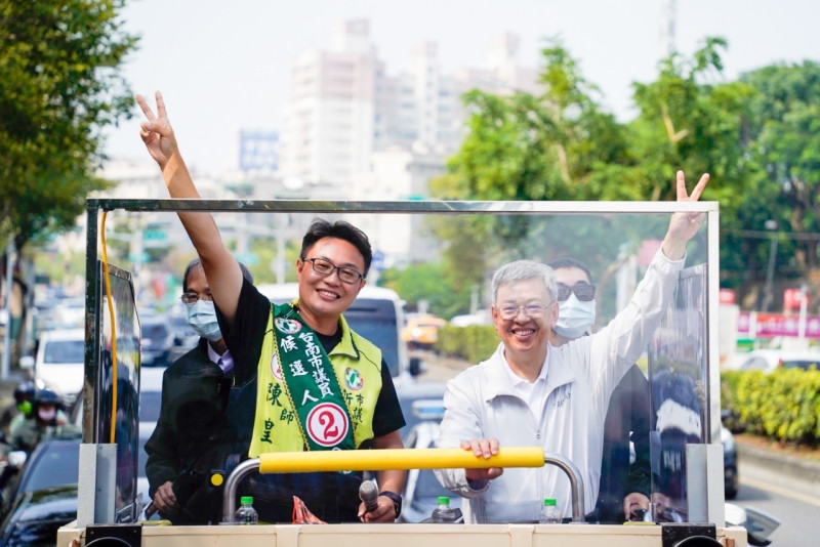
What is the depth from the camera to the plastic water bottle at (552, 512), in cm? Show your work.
Edge pixels: (550, 497), (550, 523)
Actual size across the line of sight ≈ 8.3 cm
Size in the image = 523 - 497 = 26 px
Focal length ≈ 1200 px
Depth = focal length × actual size / size in the image = 1200 × 8.3 / 26 = 383.1 cm
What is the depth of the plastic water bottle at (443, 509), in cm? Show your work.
Edge pixels: (431, 515), (460, 515)
Actual size across the line of sight ≈ 9.5 cm
Size in the image = 460 - 431 = 29 px
Depth = focal length × actual size / size in the image = 1200 × 9.5 / 29 = 393.1 cm
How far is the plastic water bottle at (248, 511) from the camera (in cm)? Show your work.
Edge pixels: (246, 495), (246, 524)
Actual size across the line of sight ≈ 9.1 cm
Size in the image = 524 - 495 = 29 px
Depth = focal length × actual size / size in the image = 1200 × 9.1 / 29 = 376.6 cm
